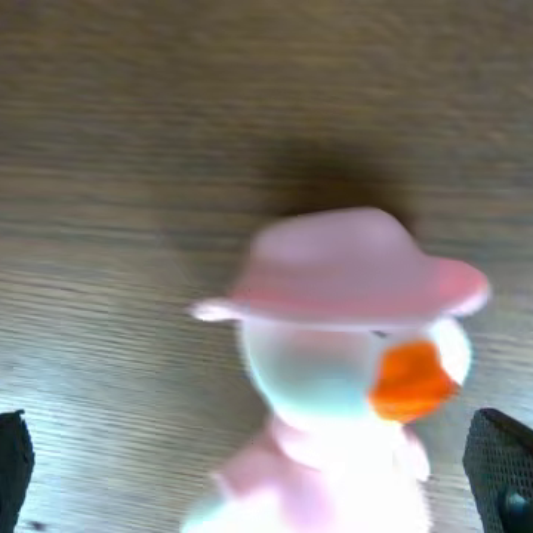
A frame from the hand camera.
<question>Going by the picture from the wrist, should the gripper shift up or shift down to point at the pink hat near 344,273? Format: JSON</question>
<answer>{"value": "up"}</answer>
